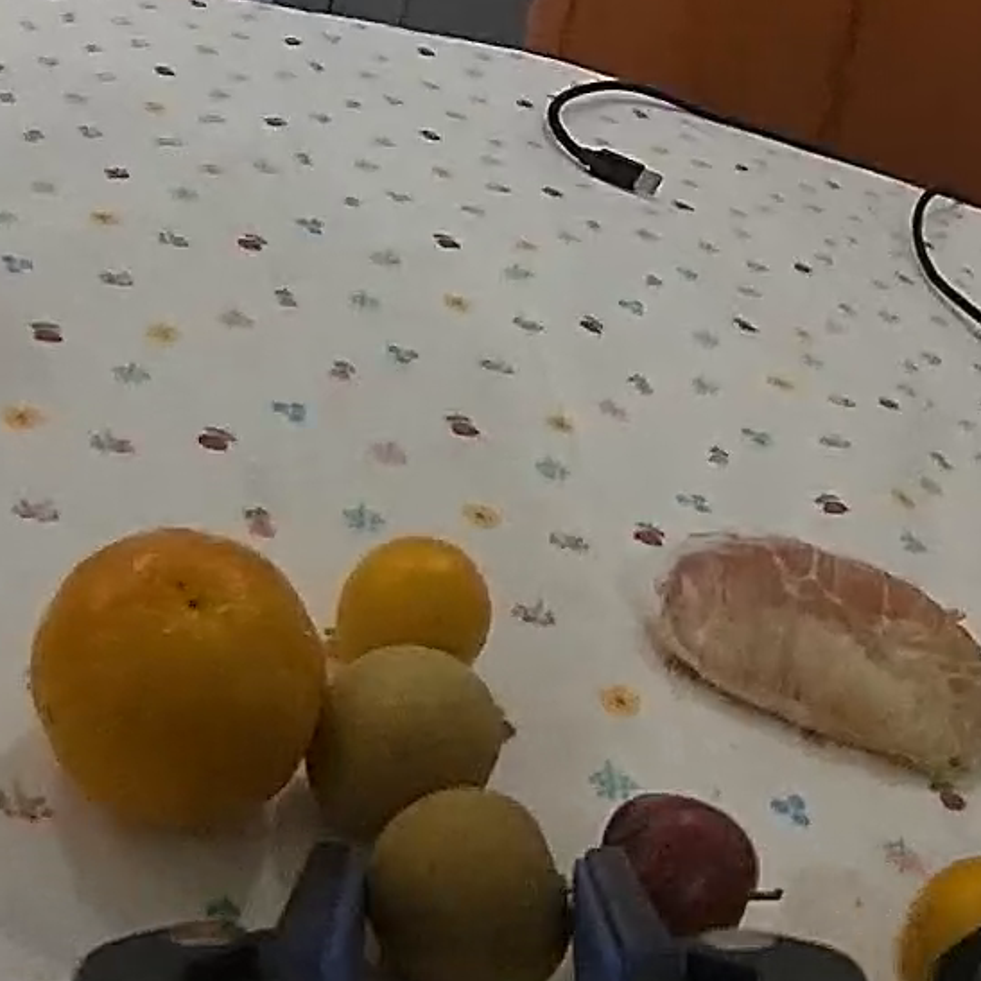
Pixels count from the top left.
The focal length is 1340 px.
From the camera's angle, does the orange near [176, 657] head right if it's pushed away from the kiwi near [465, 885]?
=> no
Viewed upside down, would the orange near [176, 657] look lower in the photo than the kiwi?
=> yes
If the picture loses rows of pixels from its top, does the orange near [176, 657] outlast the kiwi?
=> no
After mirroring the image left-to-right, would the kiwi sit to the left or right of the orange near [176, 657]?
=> left
